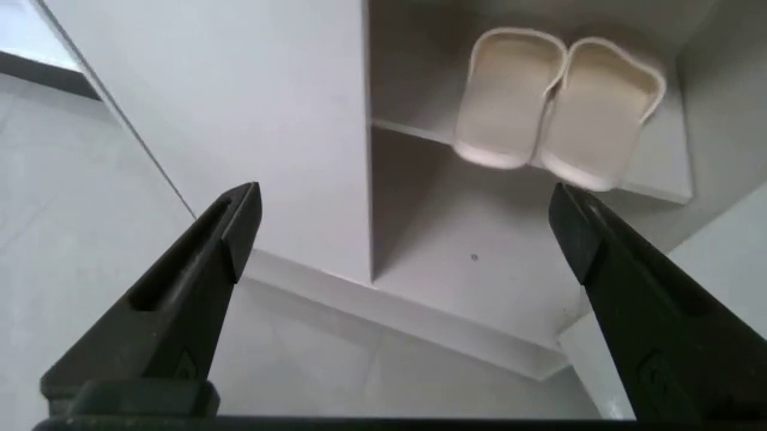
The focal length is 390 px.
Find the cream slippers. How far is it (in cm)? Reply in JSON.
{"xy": [557, 108], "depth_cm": 36.3}
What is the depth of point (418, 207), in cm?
58.1
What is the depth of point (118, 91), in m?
0.361
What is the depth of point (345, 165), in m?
0.332
